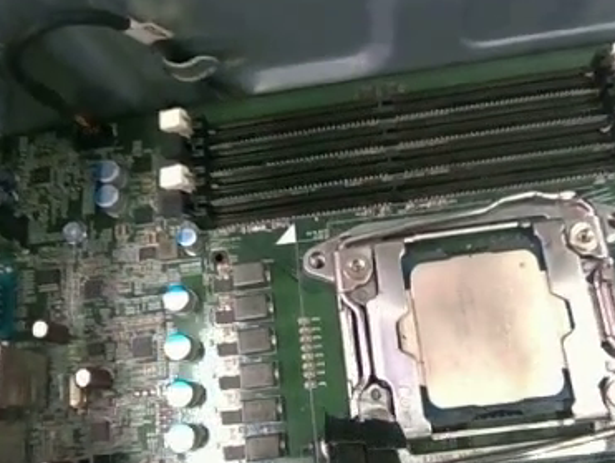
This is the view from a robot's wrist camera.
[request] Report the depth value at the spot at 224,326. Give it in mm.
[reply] Approximately 213 millimeters.
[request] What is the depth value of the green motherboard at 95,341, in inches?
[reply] Approximately 8.6 inches.
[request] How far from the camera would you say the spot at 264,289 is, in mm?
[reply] Approximately 214 millimeters.
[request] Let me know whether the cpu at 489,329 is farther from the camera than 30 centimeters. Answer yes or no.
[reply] No.
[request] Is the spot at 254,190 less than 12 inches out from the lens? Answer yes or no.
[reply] Yes.
